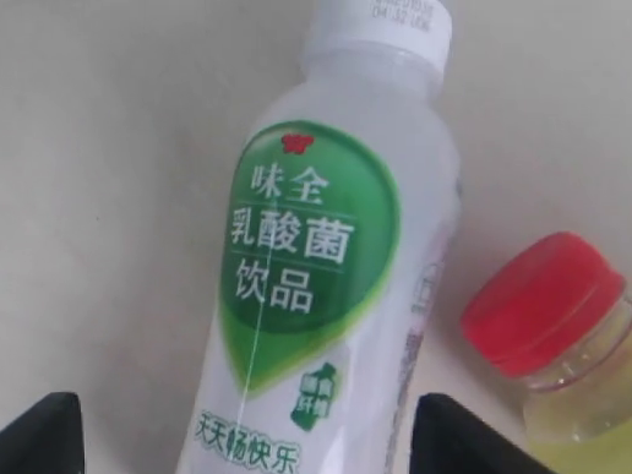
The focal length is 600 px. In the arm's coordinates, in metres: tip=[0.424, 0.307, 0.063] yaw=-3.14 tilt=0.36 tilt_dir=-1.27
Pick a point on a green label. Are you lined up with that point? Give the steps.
Green label: pixel (311, 305)
Where the gripper would land: (252, 403)
Offset right in the picture ≈ 0.014 m
Offset up in the picture ≈ 0.024 m
Picture right, in the arm's axes = (cos(yaw), sin(yaw)) = (cos(-3.14), sin(-3.14)) = (-1.000, -0.002)
Picture up, in the arm's axes = (-sin(yaw), cos(yaw)) = (0.002, -1.000)
Move = offset right × picture right + offset up × picture up = 0.014 × (-1.000, -0.002) + 0.024 × (0.002, -1.000) = (-0.014, -0.024) m
Target = tip + move = (0.424, 0.307) + (-0.014, -0.024) = (0.410, 0.283) m
Distance to move = √((-0.014)² + (-0.024)²) = 0.028 m
Lined up (within 0.02 m)? 0.028 ≥ 0.02, so no
